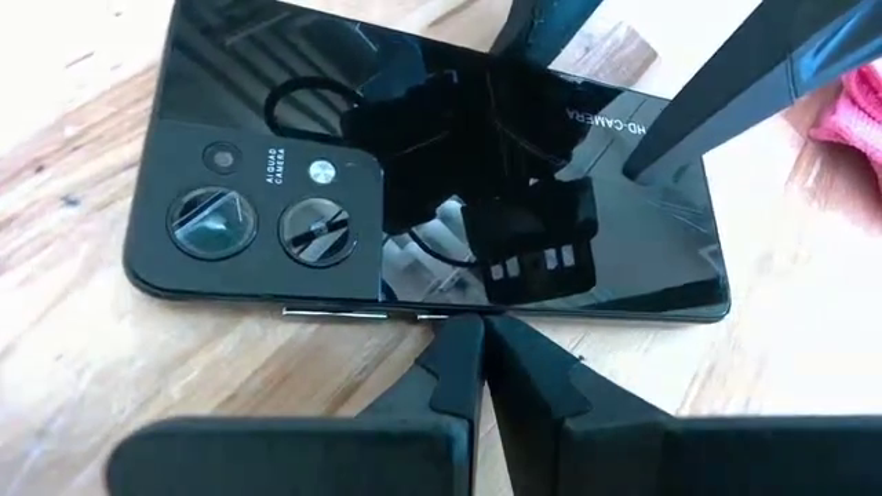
Relative to my fingers, the glossy black phone at (414, 179) is on my left.
In this image, the depth of the glossy black phone at (414, 179) is roughly 11.1 centimeters.
